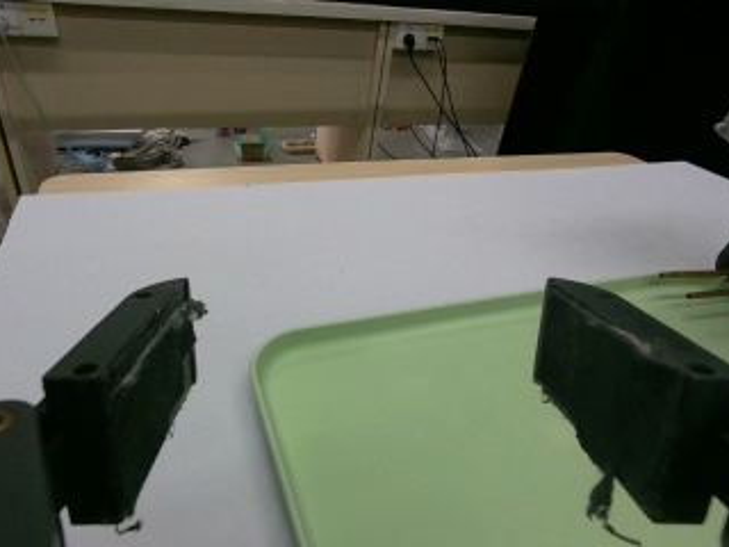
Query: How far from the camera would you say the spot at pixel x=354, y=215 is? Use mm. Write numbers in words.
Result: Four hundred fifty-six millimetres
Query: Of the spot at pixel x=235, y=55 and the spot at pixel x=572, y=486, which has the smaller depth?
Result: The spot at pixel x=572, y=486
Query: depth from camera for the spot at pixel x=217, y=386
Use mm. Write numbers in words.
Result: Two hundred seventy millimetres
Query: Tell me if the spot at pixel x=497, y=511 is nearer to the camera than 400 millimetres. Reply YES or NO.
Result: YES
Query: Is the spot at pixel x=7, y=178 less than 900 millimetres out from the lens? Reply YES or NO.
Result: NO
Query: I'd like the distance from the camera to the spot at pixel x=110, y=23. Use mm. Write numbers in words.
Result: One thousand four hundred forty-three millimetres
